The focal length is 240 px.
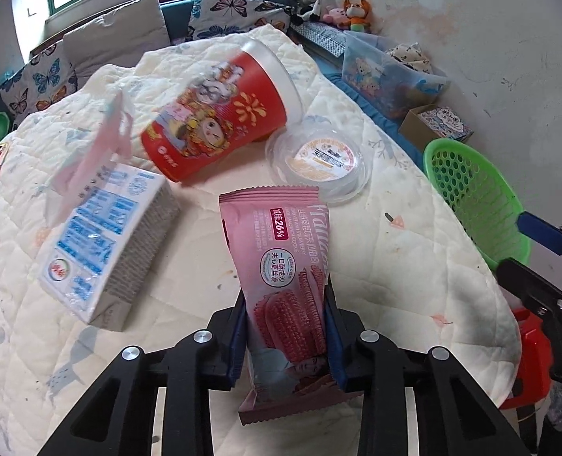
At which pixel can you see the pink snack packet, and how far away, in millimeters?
(284, 278), 106 millimeters

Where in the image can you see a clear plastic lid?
(319, 159)

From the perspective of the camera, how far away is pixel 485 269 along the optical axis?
7.16 inches

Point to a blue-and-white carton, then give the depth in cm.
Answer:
(102, 238), 11.9 cm

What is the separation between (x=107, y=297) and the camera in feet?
0.363

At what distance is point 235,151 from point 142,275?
13.8 centimetres

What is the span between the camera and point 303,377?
9.4cm

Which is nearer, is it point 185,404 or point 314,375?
point 185,404

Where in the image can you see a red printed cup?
[221, 120]

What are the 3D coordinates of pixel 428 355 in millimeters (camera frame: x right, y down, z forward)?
(50, 44, 64)

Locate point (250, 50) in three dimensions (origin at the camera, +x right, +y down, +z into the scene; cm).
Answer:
(-2.3, -13.0, 14.2)

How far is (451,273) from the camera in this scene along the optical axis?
6.95 inches

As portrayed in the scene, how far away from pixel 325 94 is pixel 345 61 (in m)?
0.848

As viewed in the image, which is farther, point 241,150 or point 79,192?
point 241,150

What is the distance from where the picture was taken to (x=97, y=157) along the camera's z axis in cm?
12.7

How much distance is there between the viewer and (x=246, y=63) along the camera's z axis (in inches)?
5.54

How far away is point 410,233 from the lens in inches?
7.59

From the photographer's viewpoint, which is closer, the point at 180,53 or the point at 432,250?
the point at 432,250

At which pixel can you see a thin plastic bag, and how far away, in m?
(99, 151), 0.127 m

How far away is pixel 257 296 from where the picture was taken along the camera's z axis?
0.102 metres

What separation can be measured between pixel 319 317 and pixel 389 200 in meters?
0.151

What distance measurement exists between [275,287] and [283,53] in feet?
1.361
